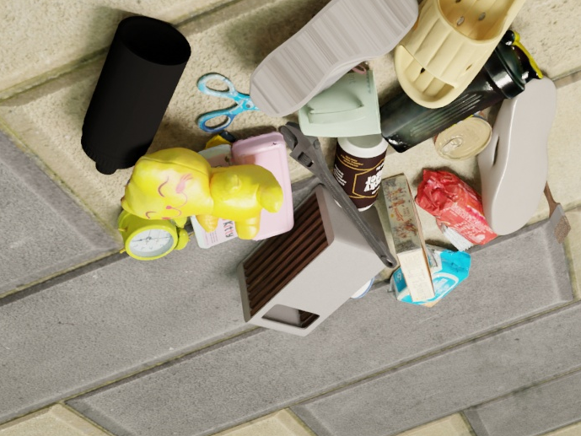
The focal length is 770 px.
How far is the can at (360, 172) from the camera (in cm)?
112.0
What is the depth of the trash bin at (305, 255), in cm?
122.8
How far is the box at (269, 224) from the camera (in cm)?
111.6
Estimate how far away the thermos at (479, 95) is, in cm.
104.3
